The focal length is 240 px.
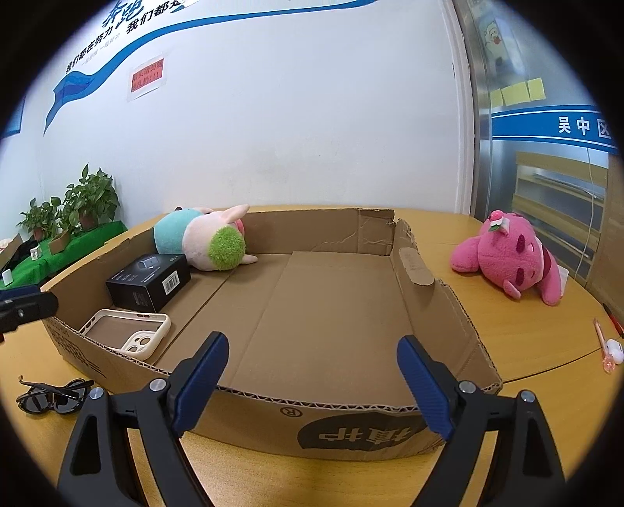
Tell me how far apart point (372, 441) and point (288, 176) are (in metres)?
0.888

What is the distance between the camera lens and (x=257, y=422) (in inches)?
4.15

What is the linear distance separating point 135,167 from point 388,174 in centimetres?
117.7

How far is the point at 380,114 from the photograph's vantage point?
0.720 metres

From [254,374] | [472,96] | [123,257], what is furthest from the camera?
[472,96]

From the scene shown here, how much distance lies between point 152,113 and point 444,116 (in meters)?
1.269

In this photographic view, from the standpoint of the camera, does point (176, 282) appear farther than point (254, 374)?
Yes

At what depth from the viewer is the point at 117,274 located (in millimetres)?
273

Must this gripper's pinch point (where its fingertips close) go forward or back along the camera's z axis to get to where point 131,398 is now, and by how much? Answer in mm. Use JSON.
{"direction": "back", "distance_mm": 74}

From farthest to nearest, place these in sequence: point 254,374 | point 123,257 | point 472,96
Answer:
point 472,96
point 123,257
point 254,374

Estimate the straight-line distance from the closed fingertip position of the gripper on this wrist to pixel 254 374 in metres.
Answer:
0.099

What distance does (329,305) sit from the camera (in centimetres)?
28.6

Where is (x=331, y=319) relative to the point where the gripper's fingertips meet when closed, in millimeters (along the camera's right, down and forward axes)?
(20, 19, 135)

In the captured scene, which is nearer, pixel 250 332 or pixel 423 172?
pixel 250 332

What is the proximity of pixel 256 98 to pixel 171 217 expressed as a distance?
0.675 metres

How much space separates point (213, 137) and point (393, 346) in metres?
0.974

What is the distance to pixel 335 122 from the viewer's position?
29.66 inches

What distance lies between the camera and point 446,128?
0.702 m

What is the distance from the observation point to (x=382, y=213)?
38.8 centimetres

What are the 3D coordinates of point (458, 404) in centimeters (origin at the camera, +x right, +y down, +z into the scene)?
(4.9, 4.6, 6.1)

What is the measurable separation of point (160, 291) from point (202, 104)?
0.889 m

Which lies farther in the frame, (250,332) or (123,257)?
(123,257)

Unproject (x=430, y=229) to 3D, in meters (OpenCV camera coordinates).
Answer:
(0.333, -0.113, 0.614)

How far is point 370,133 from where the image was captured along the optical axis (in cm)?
75.8

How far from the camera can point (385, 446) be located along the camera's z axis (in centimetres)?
10.6

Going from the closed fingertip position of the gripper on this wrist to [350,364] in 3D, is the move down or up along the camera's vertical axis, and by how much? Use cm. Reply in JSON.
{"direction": "down", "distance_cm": 4.9}

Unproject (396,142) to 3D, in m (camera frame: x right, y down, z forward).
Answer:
(0.311, -0.470, 0.760)
